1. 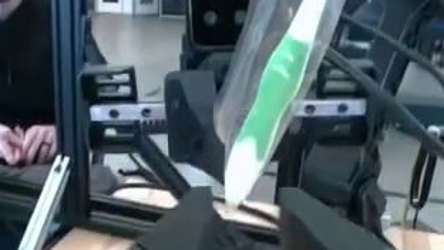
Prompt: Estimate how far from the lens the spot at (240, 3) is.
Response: Approx. 0.281m.

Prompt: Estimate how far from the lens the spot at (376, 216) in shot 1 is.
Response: Approx. 0.557m.

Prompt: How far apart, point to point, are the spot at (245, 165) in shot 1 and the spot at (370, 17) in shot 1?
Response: Approx. 0.371m.

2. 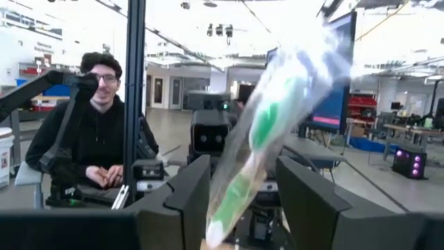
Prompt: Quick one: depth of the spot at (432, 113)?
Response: Approx. 4.505m.

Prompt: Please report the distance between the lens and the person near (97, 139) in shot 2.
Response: Approx. 1.050m.

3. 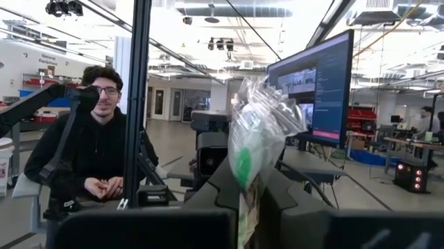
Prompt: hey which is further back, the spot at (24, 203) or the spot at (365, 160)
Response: The spot at (365, 160).

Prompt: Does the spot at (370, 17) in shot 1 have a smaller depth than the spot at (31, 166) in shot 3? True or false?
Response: True.

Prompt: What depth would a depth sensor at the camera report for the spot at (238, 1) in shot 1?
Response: Approx. 0.280m.

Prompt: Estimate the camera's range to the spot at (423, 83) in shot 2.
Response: Approx. 4.492m.

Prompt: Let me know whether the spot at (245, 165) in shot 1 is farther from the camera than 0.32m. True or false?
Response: False.

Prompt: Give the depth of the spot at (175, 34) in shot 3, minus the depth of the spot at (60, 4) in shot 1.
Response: 4.180m.

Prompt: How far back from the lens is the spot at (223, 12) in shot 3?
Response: Approx. 3.611m.

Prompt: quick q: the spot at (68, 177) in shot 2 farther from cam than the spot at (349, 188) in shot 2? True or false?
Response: False.

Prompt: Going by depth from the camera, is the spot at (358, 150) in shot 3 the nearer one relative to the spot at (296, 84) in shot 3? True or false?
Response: False.

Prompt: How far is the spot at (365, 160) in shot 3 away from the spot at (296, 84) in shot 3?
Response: Approx. 5.258m.

